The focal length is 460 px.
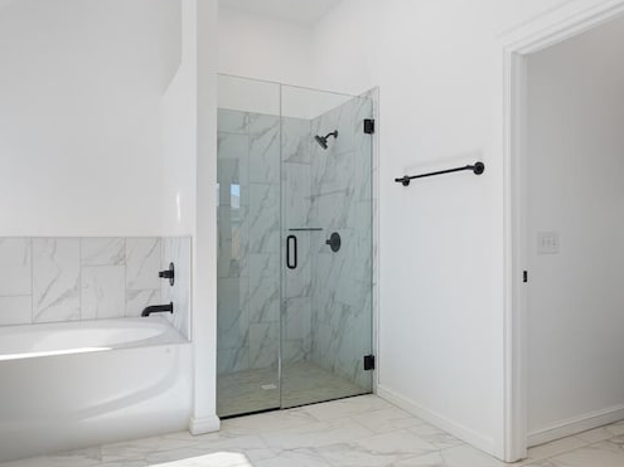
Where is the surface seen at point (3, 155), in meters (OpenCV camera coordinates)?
(-2.05, -0.52, 3.03)

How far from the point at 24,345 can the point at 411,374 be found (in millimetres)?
2411

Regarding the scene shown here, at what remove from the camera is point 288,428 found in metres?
2.64

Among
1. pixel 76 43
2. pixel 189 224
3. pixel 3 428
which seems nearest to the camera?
pixel 3 428

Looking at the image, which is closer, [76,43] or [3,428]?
[3,428]

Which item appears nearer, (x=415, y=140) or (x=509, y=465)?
(x=509, y=465)

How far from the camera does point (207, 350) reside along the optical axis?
2611 mm

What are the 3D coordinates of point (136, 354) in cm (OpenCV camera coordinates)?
(-94, 65, 246)

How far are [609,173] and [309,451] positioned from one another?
2318 millimetres

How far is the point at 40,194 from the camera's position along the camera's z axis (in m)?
3.13

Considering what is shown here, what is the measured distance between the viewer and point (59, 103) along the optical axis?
3180mm

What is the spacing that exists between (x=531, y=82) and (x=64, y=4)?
3.08 metres

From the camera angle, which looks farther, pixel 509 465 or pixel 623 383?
pixel 623 383

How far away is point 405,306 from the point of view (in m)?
2.97

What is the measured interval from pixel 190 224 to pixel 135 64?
153 cm

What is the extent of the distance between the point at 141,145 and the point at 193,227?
46.6 inches

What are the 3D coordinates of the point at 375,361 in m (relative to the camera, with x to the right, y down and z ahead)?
(0.44, 0.90, 3.25)

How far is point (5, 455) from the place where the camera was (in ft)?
7.15

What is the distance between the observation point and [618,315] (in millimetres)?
2805

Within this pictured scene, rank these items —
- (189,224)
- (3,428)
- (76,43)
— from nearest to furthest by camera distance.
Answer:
(3,428), (189,224), (76,43)

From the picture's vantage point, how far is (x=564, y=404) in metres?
2.57

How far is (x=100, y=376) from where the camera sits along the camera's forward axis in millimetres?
2369

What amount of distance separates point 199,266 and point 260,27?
92.2 inches
